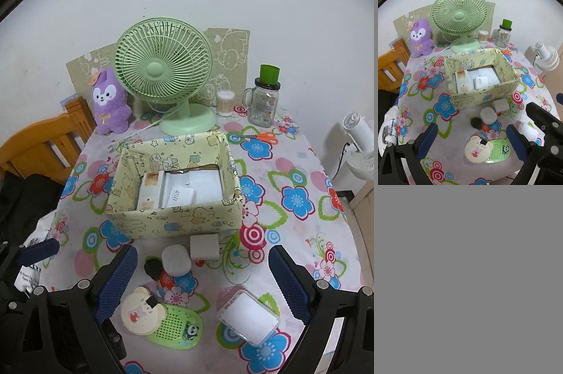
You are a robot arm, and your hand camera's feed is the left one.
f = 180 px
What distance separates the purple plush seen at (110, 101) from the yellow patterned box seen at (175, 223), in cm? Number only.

43.4

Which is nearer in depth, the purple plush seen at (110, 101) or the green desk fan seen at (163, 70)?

green desk fan

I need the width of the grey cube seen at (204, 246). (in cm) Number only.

4.6

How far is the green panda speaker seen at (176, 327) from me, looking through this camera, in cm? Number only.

21.9

